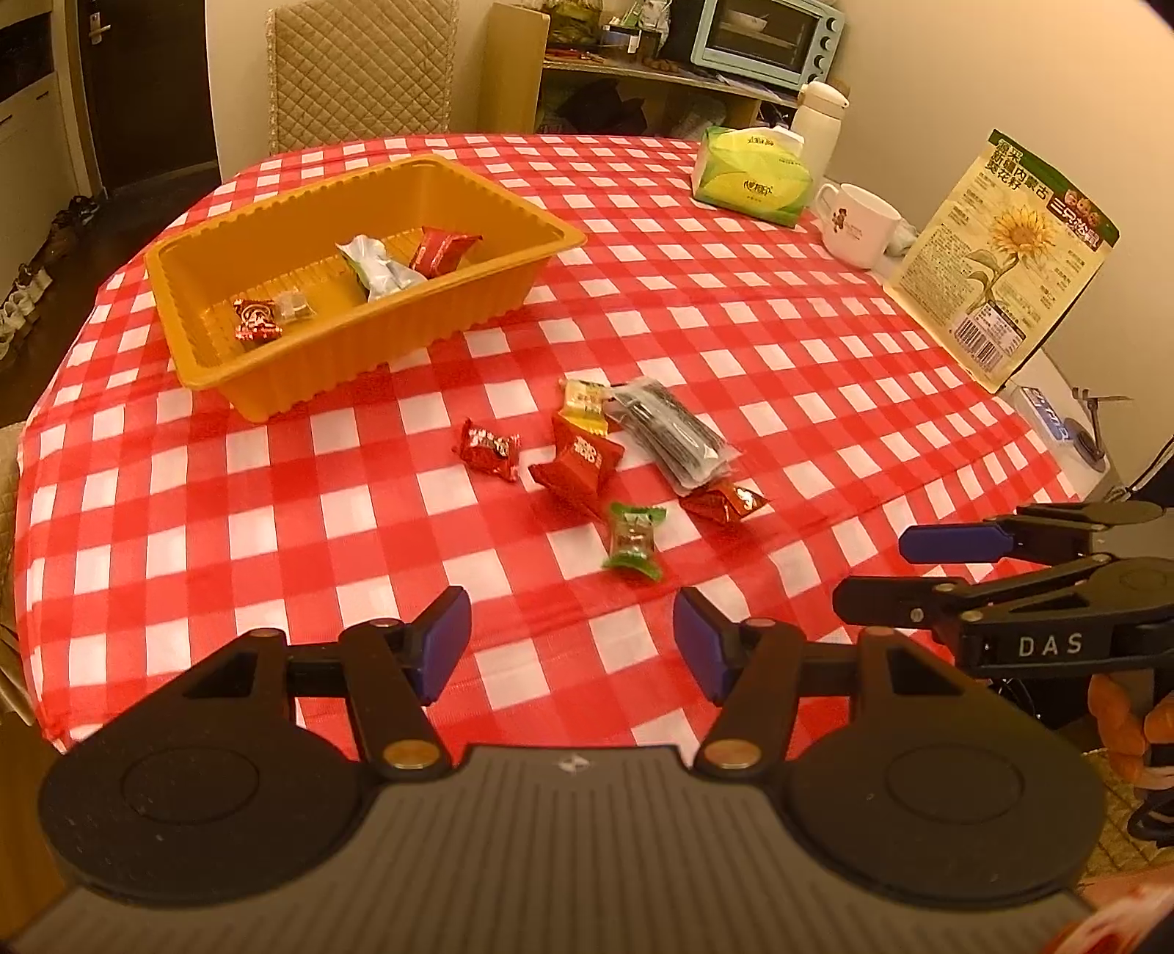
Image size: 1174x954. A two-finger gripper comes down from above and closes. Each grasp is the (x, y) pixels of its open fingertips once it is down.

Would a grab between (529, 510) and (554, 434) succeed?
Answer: No

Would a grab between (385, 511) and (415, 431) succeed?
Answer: No

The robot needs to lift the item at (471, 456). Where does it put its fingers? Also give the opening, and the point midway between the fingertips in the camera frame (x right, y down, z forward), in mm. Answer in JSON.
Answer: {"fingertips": [[469, 495], [499, 420]], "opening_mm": 57, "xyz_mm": [-50, -6, 305]}

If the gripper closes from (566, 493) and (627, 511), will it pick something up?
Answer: No

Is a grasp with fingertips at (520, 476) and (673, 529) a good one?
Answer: Yes

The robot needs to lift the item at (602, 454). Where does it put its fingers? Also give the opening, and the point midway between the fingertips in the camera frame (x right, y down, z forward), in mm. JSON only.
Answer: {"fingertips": [[515, 492], [673, 503]], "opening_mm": 87, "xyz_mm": [12, 18, 295]}

